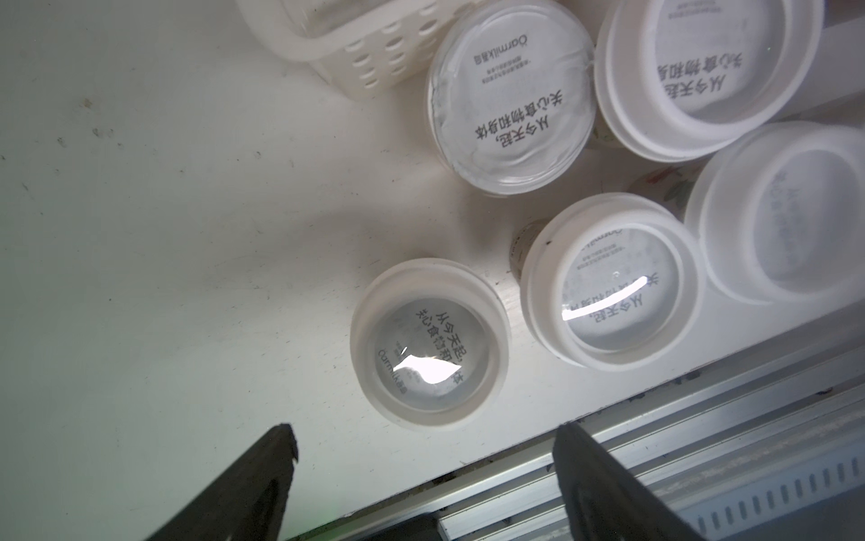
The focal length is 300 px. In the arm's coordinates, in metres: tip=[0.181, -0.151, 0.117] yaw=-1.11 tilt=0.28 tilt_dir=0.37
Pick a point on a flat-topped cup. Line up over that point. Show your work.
Flat-topped cup: pixel (510, 107)
Where the gripper would land: (425, 376)
Offset right in the image ~ 0.037 m
Offset up in the image ~ 0.107 m
Image right, in the arm's axes = (cos(yaw), sin(yaw)) = (cos(-1.11), sin(-1.11)) = (0.445, -0.896)
Image up, in the arm's axes = (-sin(yaw), cos(yaw)) = (0.896, 0.445)
Move = offset right * image right + offset up * image up = 0.037 * (0.445, -0.896) + 0.107 * (0.896, 0.445) = (0.112, 0.014) m
New position = tip + move = (0.181, -0.151) + (0.112, 0.014) = (0.293, -0.137) m
Distance to move = sqrt(0.112**2 + 0.014**2) = 0.113 m
Lined up before moving (within 0.02 m)? 0.113 >= 0.02, so no
